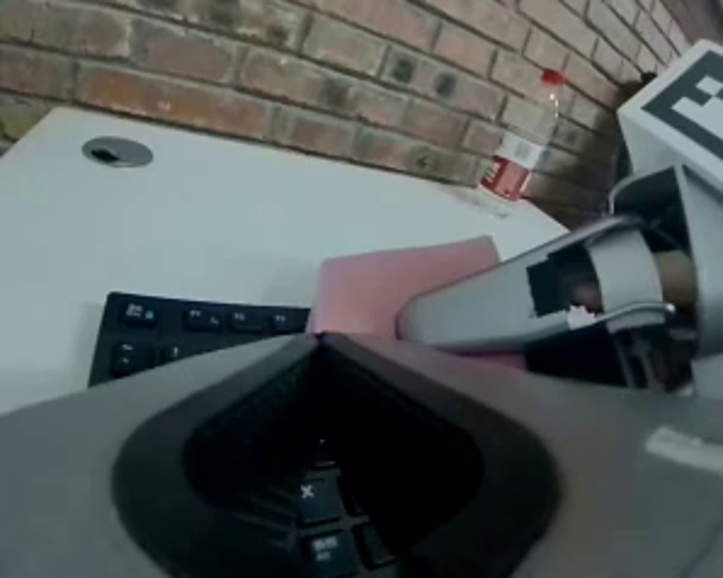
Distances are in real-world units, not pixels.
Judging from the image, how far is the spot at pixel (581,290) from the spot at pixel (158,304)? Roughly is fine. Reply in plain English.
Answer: As the crow flies, the spot at pixel (581,290) to the spot at pixel (158,304) is 0.17m.
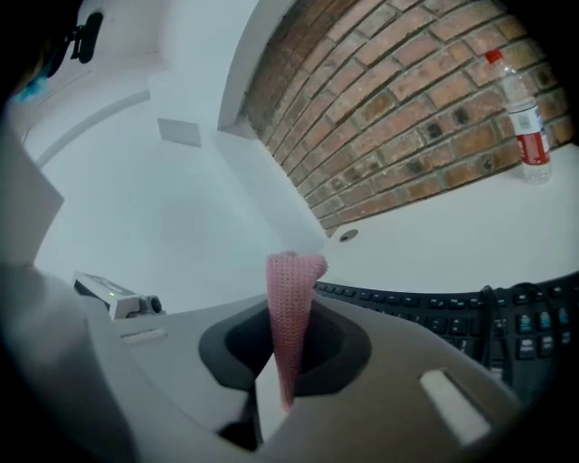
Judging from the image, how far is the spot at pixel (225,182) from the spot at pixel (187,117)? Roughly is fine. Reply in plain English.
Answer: As the crow flies, the spot at pixel (225,182) to the spot at pixel (187,117) is 0.36m.
